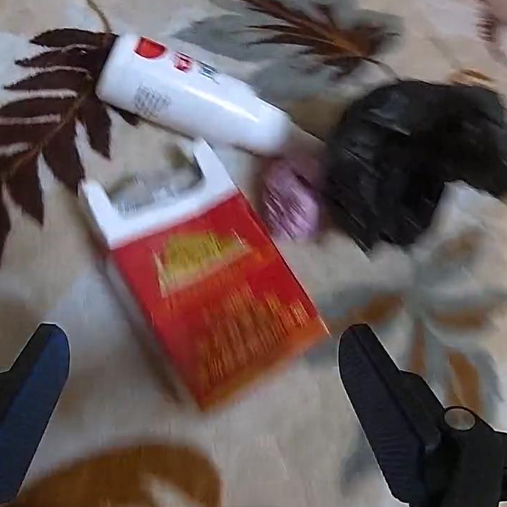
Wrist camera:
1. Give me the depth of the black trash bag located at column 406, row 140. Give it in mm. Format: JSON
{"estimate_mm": 144}
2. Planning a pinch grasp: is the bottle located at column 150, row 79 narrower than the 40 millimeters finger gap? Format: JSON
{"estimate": true}
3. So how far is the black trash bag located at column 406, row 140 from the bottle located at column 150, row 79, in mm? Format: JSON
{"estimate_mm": 97}
